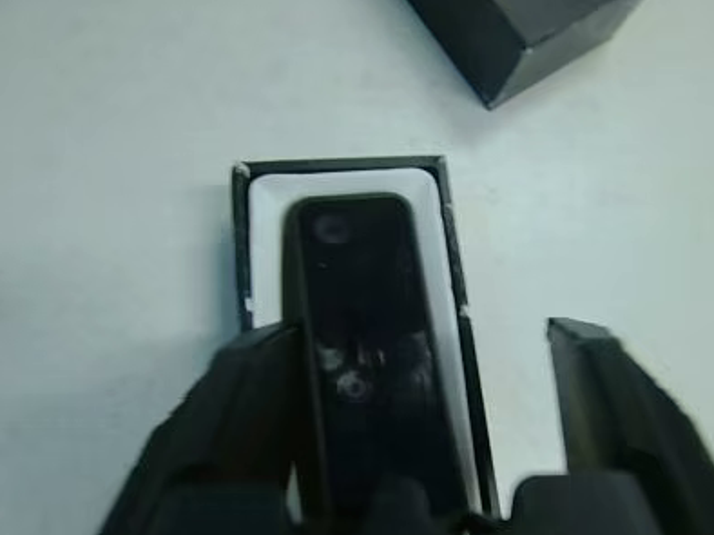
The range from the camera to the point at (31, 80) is 0.146m.
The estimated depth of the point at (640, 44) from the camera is 0.176m.
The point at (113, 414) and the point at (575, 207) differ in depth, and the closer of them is the point at (113, 414).
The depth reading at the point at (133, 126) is 0.146m.
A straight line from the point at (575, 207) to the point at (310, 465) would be 0.106m long.
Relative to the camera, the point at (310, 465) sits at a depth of 0.108m.
